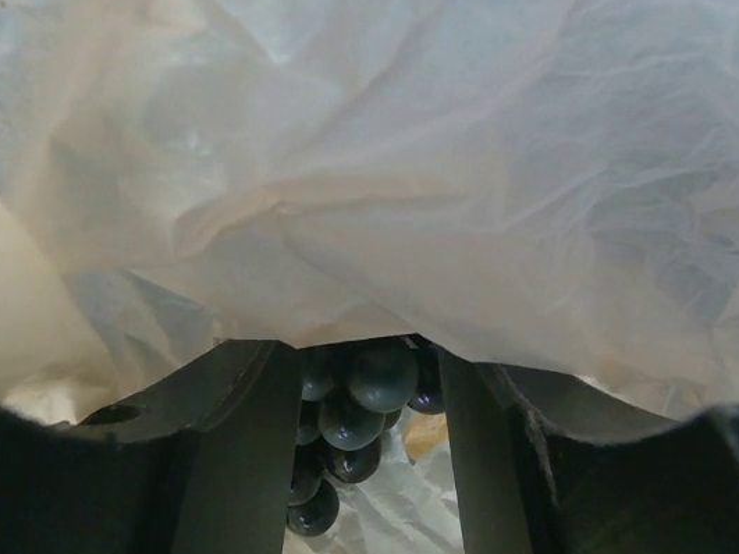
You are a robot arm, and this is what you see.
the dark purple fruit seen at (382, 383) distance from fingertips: 2.1 cm
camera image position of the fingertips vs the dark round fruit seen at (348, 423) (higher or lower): higher
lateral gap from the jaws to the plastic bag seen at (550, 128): right: 3.5 cm
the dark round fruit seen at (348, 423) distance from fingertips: 3.3 cm
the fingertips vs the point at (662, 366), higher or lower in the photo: higher
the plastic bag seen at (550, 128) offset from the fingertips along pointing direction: 0.8 cm
